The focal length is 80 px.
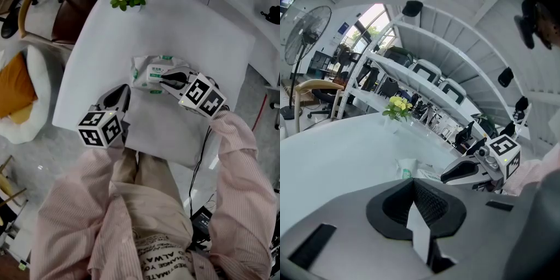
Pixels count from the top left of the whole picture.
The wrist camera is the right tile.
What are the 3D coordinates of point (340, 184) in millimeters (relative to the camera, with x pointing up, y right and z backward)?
(-74, -125, -89)

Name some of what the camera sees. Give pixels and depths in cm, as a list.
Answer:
- pack [408, 167]: 18.3 cm

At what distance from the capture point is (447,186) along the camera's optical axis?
0.271ft

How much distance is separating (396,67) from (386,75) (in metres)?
0.635

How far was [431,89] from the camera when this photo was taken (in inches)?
22.78

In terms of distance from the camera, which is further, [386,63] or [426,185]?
[386,63]

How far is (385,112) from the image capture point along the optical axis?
29.4 cm

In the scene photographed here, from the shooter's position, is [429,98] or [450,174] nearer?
[450,174]

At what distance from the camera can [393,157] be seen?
0.236m

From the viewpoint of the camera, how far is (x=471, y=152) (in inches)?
30.11

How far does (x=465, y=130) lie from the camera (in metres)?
0.666

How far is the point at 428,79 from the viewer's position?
2.230ft

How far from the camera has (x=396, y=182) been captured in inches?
3.64

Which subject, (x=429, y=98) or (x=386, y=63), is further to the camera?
(x=429, y=98)

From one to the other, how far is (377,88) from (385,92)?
769 mm

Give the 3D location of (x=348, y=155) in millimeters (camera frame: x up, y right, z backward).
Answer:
(-34, -152, -139)

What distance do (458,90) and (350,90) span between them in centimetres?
102.6

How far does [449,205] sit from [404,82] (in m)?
1.262
